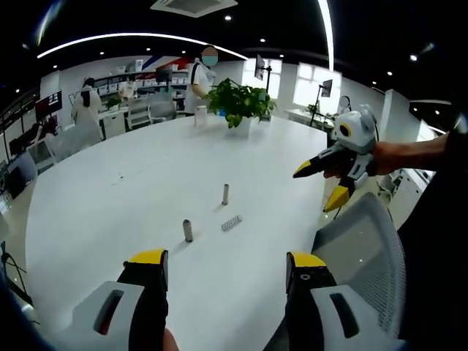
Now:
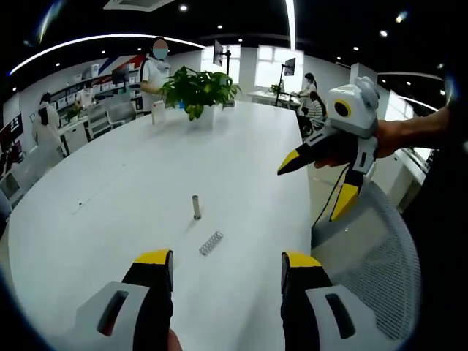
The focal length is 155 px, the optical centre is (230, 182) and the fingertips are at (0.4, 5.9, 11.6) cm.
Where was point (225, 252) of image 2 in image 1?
[242, 232]
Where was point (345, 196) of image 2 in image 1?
[335, 195]
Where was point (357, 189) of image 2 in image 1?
[347, 190]
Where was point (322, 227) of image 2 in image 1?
[325, 230]
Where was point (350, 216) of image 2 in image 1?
[349, 222]
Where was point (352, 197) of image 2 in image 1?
[341, 196]
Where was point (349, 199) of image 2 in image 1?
[339, 195]
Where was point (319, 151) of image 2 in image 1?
[327, 162]
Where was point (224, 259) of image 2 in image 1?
[239, 237]
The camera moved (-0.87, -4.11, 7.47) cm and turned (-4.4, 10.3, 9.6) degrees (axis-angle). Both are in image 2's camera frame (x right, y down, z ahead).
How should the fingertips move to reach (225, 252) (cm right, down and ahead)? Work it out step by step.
Match in image 1: (242, 232)
Lens distortion: too large to triangulate
Estimated depth: about 25.2 cm
Right of the camera: about -0.9 cm
Down from the camera: about 12.2 cm
From the fingertips = (right, down, depth) - fingertips = (-0.9, 12.2, 25.2) - (0.4, 5.9, 11.6) = (-1.3, 6.3, 13.6) cm
Is that point where the fingertips would close? no
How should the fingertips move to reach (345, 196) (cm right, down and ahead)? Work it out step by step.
Match in image 1: (335, 195)
Lens distortion: significant, but it mostly cancels in the depth
With the camera's turn undone = (335, 195) rotated by (4.4, -10.3, -9.6) degrees = (298, 169)
Shift in x = 298 - 345 = -47 px
Pixels from centre = 298 - 230 = 68 px
Depth = (focal length * move right - pixels from centre * move ahead) / shift = (155 * (-0.87) - 68 * 7.47) / (-47) = (-134.85 - 507.96) / (-47) = -642.81 / (-47) = 13.7 cm
Right of the camera: about 12.8 cm
Down from the camera: about 1.6 cm
From the fingertips = (right, down, depth) - fingertips = (12.8, 1.6, 13.7) - (0.4, 5.9, 11.6) = (12.4, -4.3, 2.1) cm
Is that point where the fingertips would close? no
